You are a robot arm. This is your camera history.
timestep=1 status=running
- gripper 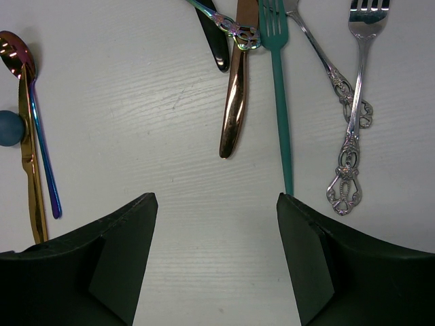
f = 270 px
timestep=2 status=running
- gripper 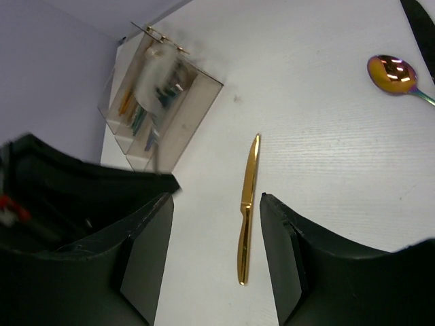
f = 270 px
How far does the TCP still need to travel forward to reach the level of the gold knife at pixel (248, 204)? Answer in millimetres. About 128 mm along the axis.
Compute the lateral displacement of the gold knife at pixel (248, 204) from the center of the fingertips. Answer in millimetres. 47 mm to the right, roughly.
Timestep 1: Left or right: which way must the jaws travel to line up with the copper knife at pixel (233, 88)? Going by the photo, right.
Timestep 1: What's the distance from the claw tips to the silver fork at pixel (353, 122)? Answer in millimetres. My estimate: 130 mm.
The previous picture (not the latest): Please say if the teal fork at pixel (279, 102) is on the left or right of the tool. Right!
